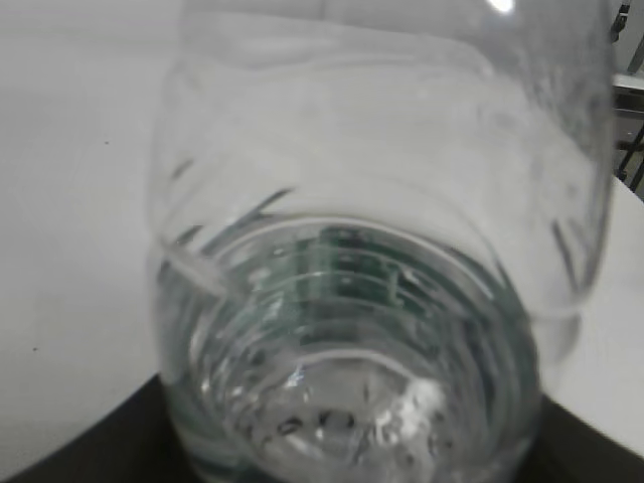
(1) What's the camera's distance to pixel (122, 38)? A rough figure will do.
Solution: Around 0.36 m
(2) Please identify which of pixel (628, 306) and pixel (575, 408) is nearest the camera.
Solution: Pixel (575, 408)
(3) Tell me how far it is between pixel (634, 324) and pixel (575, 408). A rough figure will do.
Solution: Around 0.05 m
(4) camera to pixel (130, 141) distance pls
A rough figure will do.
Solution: Around 0.25 m
